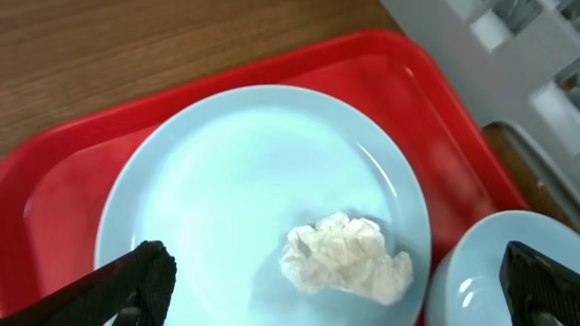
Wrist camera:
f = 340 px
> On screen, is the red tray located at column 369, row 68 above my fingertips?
Yes.
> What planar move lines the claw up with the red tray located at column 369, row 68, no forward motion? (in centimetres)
2.5 centimetres to the right / 0.3 centimetres up.
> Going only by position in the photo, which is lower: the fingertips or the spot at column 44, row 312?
The spot at column 44, row 312.
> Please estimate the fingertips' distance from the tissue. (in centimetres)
Roughly 11.6 centimetres.
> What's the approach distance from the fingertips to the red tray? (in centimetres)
Roughly 19.7 centimetres.
